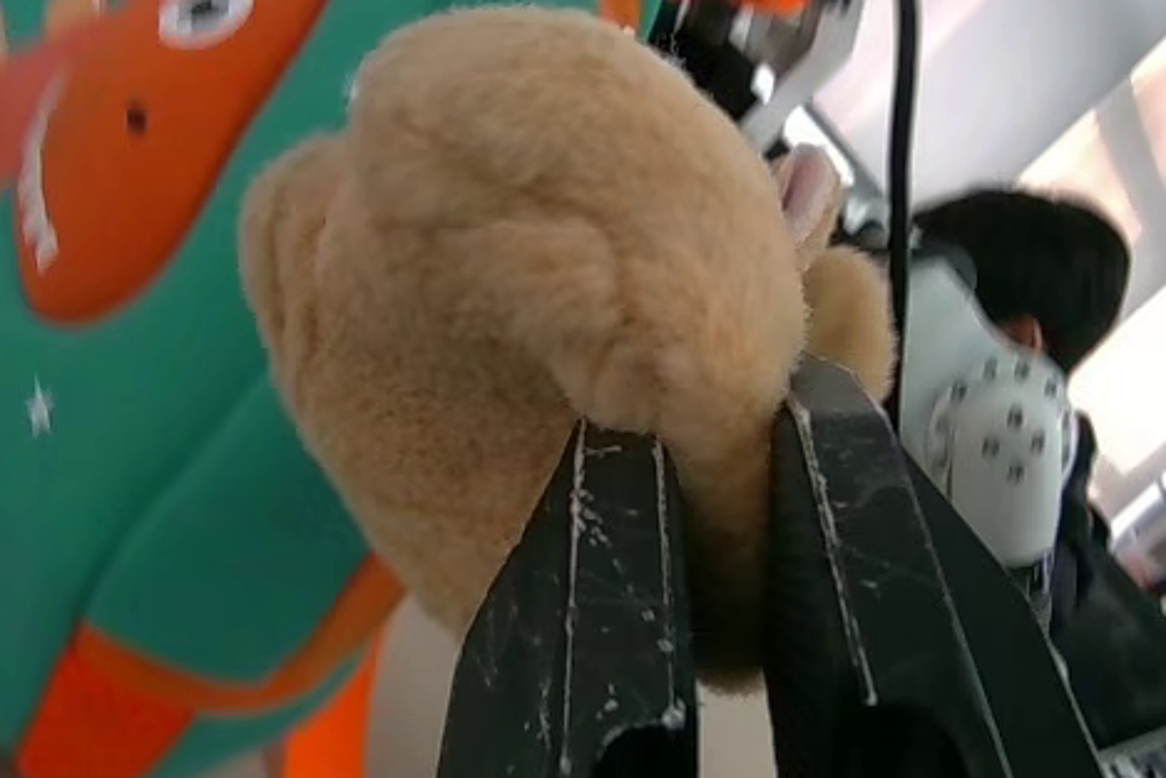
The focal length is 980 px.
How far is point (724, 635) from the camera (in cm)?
7.9
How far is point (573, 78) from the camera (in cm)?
8.1
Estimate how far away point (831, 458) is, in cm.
7.1
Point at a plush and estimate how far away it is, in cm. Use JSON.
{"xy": [533, 242], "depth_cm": 8.1}
